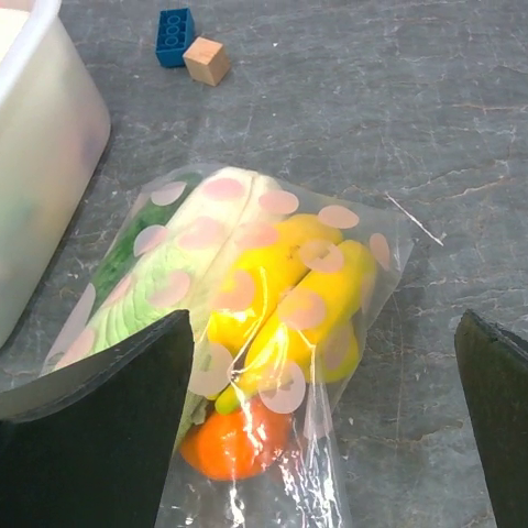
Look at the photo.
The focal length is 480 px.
1. Say the depth of the orange pepper seen at 232,446.
23.8 centimeters.
2. Is the orange pepper seen at 232,446's width under 2 centimeters?
No.
3. Estimate the distance from the camera to the cucumber seen at 154,215.
31.3 centimeters.
